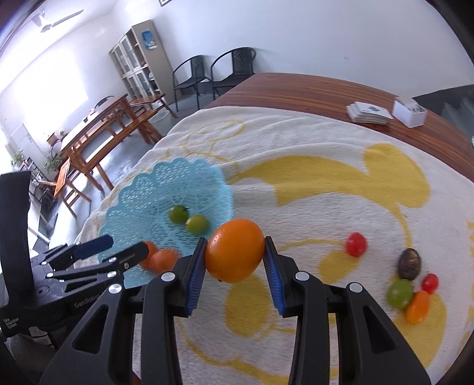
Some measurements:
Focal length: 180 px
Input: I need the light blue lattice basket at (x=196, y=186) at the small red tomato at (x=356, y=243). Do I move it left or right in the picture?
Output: right
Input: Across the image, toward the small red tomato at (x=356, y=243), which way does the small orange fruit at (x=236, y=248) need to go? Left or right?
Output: right
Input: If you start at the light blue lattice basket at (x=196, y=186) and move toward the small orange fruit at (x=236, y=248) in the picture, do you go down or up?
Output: down
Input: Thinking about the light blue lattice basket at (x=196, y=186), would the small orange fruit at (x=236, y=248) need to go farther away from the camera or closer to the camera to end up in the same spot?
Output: farther
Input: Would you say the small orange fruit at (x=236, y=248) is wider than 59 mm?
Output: no
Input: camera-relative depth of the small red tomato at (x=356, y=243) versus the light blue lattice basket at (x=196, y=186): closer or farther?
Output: closer
